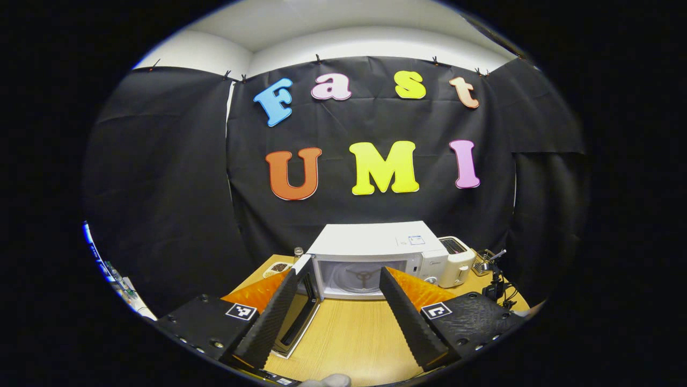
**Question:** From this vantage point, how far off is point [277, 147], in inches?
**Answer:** 31.9

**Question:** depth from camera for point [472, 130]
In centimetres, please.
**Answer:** 67.5

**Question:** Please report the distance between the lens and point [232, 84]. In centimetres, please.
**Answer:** 74.1

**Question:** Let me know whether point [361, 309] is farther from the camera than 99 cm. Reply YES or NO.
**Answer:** NO

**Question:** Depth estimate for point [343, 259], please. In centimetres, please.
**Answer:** 40.7

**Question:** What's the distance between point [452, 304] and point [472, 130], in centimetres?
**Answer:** 101.9

